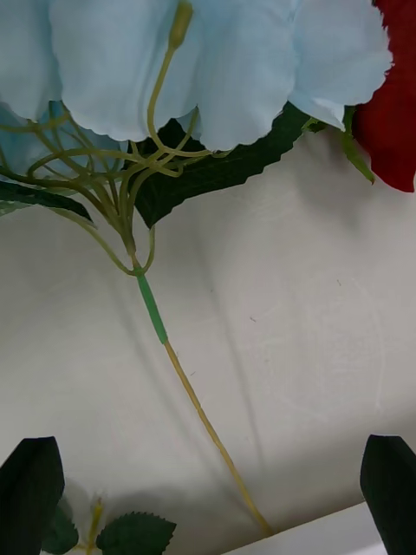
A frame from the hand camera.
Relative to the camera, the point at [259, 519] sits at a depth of 19.3 cm.
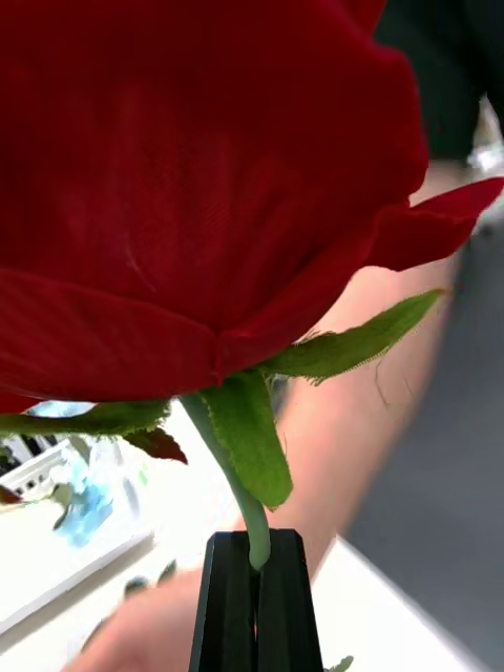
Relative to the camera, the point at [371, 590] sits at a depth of 47.8 cm.
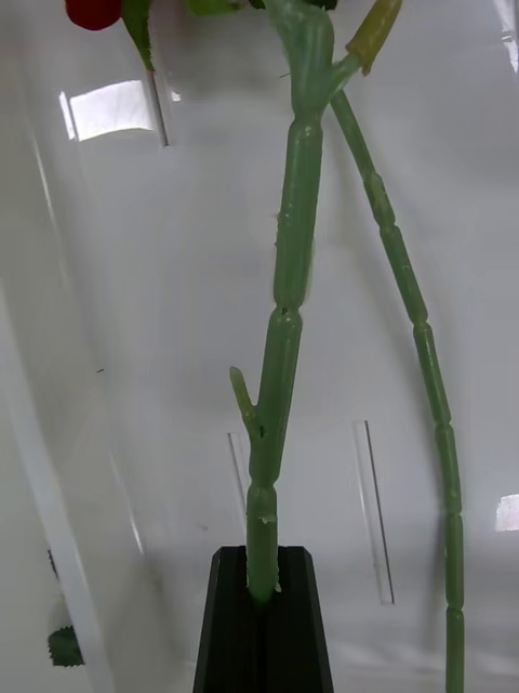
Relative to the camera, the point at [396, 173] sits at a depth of 13.3 cm.
